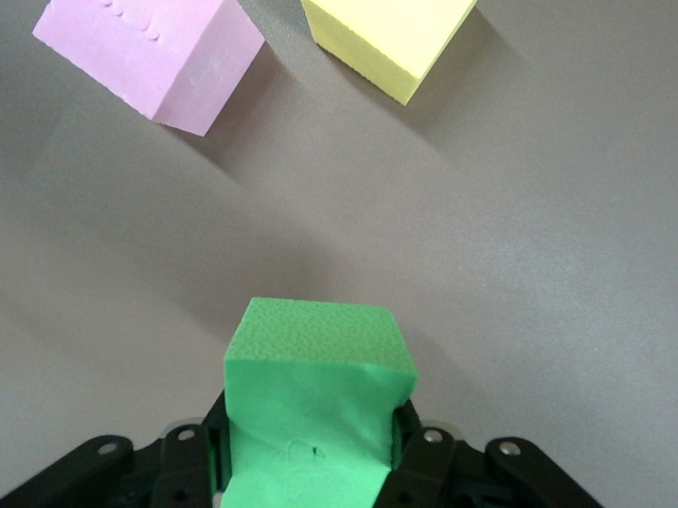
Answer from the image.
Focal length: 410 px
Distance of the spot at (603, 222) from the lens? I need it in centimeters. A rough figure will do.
23 centimeters

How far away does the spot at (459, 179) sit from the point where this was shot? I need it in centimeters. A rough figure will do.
23 centimeters

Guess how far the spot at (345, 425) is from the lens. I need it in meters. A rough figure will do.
0.13 meters

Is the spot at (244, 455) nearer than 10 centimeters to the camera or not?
no

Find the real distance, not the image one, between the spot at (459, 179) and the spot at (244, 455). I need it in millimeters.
174 millimeters

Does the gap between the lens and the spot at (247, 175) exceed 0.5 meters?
no

